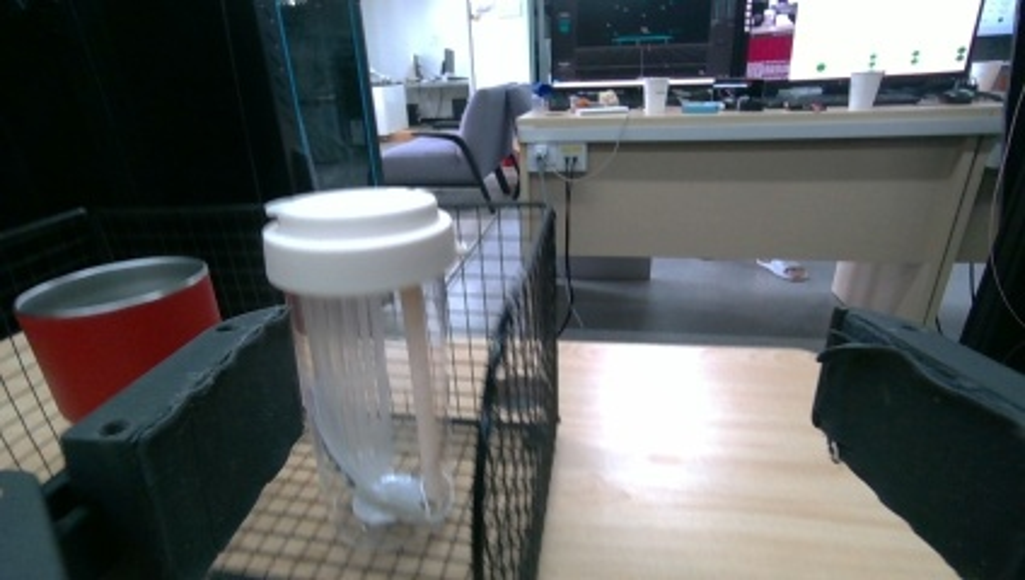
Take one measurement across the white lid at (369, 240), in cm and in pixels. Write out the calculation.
Real size ~ 8.0 cm
Opposite edges: (264, 248), (452, 234)
Apparent size = sqrt((452 - 264)**2 + (248 - 234)**2) = 189 px
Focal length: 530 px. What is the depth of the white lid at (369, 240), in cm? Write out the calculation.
Distance from the camera = focal length * real size / apparent size = 530 * 8.0 / 189 = 22.4 cm
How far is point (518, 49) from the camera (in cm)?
445.1
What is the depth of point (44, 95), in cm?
120.1
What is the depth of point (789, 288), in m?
2.09
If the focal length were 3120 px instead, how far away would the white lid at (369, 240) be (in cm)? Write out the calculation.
Distance from the camera = focal length * real size / apparent size = 3120 * 8.0 / 189 = 132.1 cm
